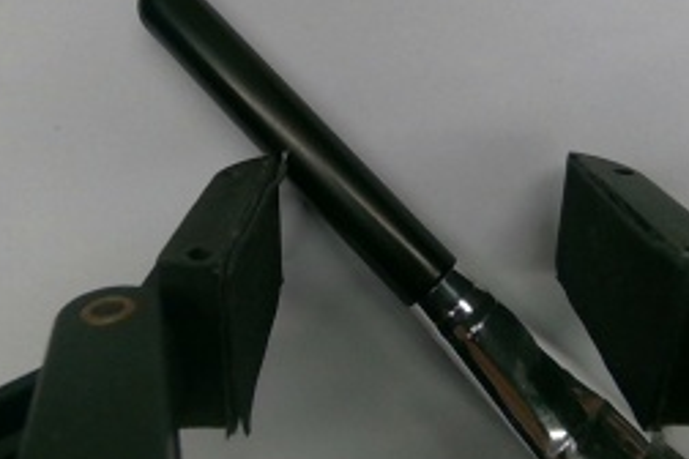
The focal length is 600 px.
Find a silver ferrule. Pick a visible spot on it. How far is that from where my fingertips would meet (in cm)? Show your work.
Where the fingertips would meet: pixel (412, 205), depth ≈ 11.4 cm
Silver ferrule: pixel (591, 449), depth ≈ 9.4 cm
Forward = object depth - fingertip depth = 9.4 - 11.4 = -2.0 cm
Right of the fingertips ≈ 2.7 cm
Down from the fingertips ≈ 3.8 cm
Distance = √(forward² + right² + down²) = √((-2.0)² + 2.7² + 3.8²) = 5.1 cm
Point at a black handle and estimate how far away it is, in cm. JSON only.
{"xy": [378, 228], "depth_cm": 10.0}
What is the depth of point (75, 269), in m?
0.112
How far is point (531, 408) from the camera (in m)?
0.095
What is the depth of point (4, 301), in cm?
11.3
